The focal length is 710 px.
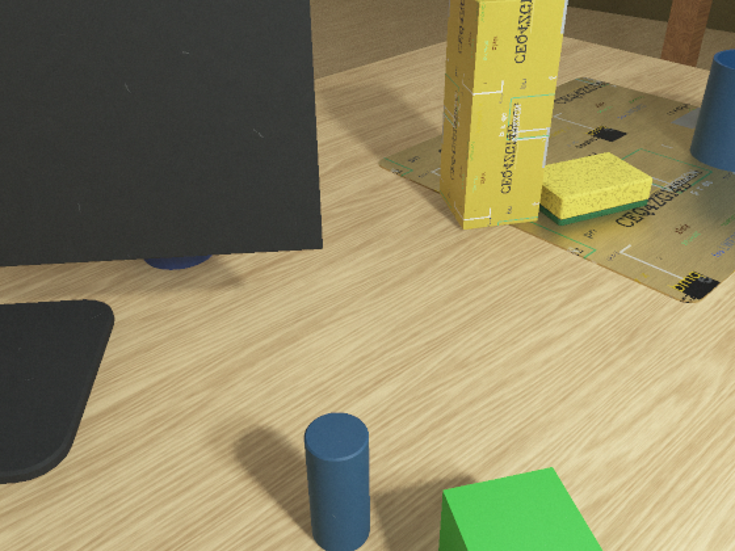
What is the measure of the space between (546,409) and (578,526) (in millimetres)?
140

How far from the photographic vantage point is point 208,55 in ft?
1.173

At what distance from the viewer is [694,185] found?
699mm

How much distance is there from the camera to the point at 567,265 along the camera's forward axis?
587 millimetres

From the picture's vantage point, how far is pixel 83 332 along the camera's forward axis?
1.655 ft

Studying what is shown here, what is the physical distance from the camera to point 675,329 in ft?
1.695

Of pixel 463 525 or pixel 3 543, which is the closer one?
pixel 463 525

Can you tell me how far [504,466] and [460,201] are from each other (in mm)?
279

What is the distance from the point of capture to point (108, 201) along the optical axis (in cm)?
39.8

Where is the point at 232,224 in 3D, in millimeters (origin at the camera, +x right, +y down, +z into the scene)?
(-79, -30, 414)

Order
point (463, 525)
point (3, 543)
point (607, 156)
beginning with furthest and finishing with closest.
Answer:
point (607, 156), point (3, 543), point (463, 525)

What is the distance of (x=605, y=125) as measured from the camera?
0.828m

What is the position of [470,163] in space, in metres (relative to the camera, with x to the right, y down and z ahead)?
(0.087, -0.095, 0.596)

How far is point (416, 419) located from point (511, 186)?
258 mm

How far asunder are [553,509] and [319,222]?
20.2cm

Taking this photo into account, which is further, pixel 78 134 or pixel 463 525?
pixel 78 134

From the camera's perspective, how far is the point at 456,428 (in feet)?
1.441
